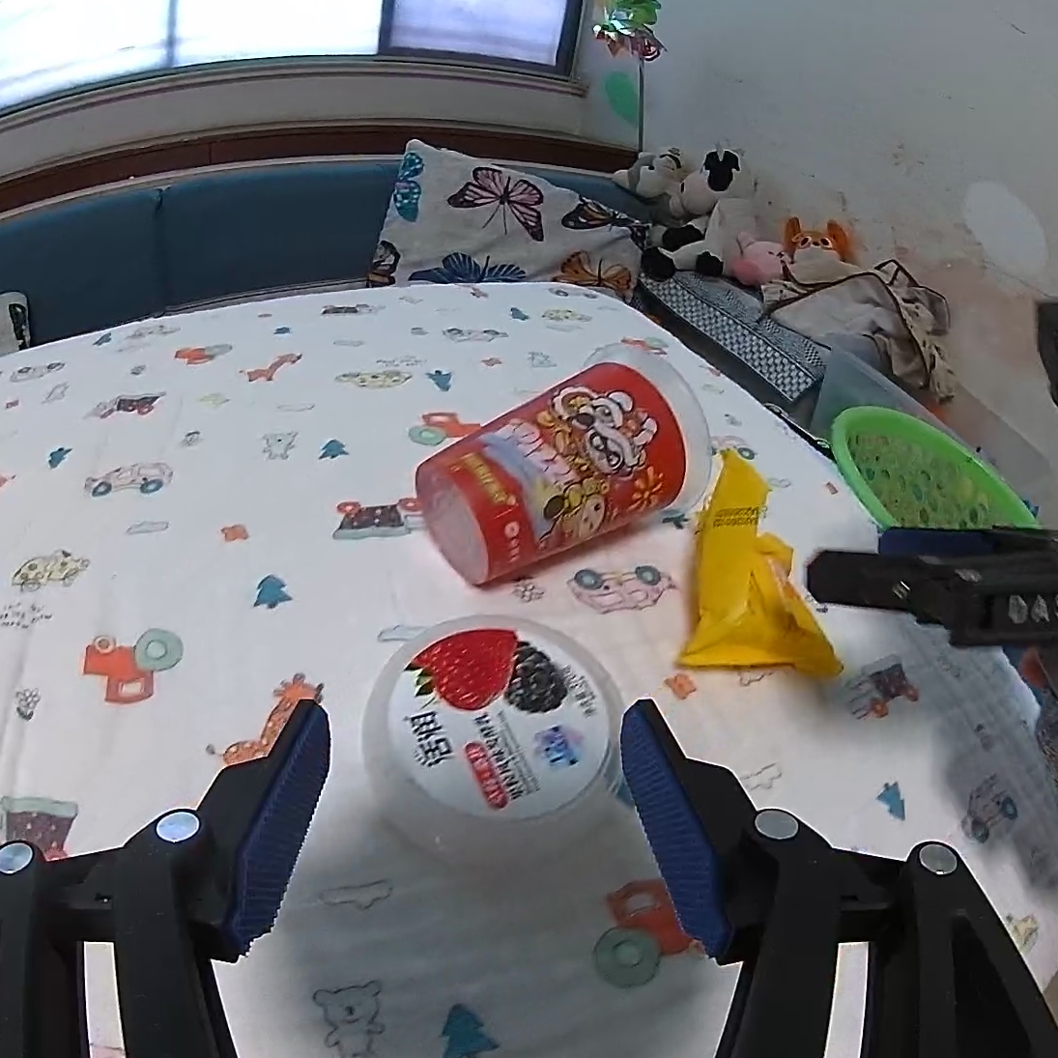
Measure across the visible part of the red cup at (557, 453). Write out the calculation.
Real size ≈ 6.5 cm
Endpoints: (536, 397), (591, 539)
Size in pixels = √((591 - 536)² + (539 - 397)²) = 152 px
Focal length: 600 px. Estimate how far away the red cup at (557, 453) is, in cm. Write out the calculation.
Distance from the camera = focal length × real size / size in pixels = 600 × 6.5 / 152 = 25.7 cm
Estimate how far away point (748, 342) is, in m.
1.06
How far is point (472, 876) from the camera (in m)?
0.17
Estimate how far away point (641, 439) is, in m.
0.24
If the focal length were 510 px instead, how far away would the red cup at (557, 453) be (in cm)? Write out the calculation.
Distance from the camera = focal length × real size / size in pixels = 510 × 6.5 / 152 = 21.8 cm
